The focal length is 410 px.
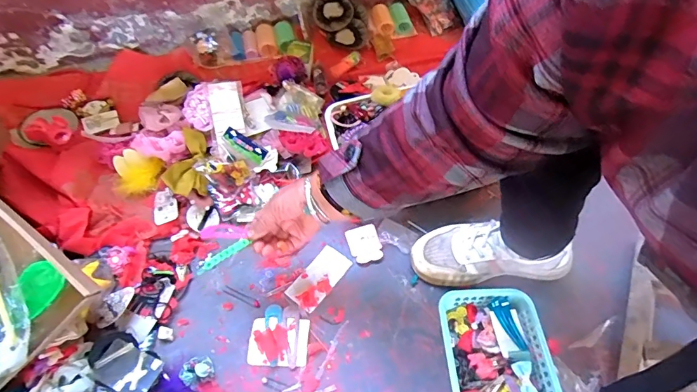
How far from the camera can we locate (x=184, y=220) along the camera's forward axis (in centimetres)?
65.6

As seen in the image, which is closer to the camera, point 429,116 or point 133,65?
point 429,116

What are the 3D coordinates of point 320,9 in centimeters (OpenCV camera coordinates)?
(-6.5, -43.0, 95.3)

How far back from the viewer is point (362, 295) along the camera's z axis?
0.619 metres

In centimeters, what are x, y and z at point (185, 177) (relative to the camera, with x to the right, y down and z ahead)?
(-25.5, -2.8, 64.7)

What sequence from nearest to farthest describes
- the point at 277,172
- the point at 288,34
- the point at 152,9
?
the point at 277,172 → the point at 152,9 → the point at 288,34

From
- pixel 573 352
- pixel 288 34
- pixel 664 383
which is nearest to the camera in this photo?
pixel 664 383

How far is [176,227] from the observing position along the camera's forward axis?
2.174ft

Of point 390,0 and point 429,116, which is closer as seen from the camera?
point 429,116

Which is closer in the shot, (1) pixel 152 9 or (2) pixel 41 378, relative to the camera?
(2) pixel 41 378

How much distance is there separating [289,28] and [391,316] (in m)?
0.712

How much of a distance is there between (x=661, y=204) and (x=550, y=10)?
4.27 inches

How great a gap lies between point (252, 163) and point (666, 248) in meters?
0.604

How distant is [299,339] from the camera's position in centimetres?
57.2

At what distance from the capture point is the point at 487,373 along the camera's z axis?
0.529 metres

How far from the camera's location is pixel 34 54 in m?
0.863

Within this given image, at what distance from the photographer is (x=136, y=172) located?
70.8cm

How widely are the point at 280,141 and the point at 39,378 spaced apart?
470 mm

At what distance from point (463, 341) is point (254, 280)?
1.032ft

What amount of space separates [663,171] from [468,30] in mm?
154

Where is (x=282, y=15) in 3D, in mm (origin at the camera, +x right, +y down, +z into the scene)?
(-156, -425, 975)

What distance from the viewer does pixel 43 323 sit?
20.77 inches

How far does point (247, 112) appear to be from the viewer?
75.7cm
